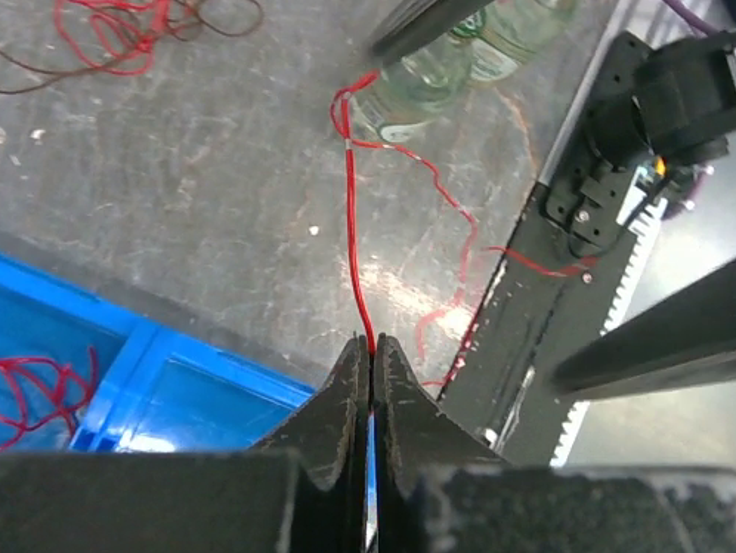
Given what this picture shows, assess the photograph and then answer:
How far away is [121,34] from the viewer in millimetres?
420

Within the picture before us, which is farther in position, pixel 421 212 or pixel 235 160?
pixel 421 212

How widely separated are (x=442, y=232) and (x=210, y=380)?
8.46 inches

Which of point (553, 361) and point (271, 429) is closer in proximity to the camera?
point (271, 429)

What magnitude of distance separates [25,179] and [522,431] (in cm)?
42.0

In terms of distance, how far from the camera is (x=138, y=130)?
1.375ft

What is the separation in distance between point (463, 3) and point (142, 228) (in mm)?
355

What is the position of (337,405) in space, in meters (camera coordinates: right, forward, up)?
(-0.005, 0.099, -0.022)

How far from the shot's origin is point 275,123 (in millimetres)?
446

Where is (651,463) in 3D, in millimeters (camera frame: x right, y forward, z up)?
(256, 517, -169)

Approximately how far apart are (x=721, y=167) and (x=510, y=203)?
239 millimetres

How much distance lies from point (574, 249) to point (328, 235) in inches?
8.53

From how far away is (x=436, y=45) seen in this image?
325 millimetres

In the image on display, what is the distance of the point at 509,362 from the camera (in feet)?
1.588

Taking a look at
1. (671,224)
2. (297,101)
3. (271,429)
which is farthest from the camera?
(671,224)

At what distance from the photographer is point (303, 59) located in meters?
0.454

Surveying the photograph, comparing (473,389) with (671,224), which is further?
(671,224)

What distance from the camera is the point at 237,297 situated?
16.96 inches

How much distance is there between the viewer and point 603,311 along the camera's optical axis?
0.509m

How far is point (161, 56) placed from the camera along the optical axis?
1.398ft

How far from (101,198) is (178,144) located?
0.218 feet

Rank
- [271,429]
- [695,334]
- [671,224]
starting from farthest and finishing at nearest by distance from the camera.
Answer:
[671,224], [695,334], [271,429]

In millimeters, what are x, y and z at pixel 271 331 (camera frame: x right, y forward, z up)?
(-72, 436, -41)
